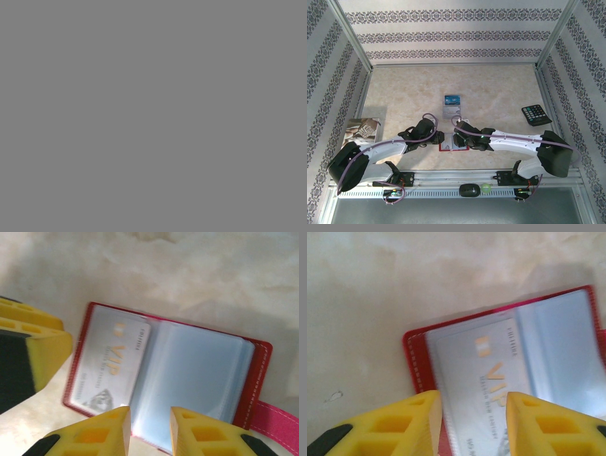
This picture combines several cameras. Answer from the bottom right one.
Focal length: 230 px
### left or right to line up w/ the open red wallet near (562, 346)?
Right

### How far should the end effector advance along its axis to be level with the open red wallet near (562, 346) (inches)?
2.7 in

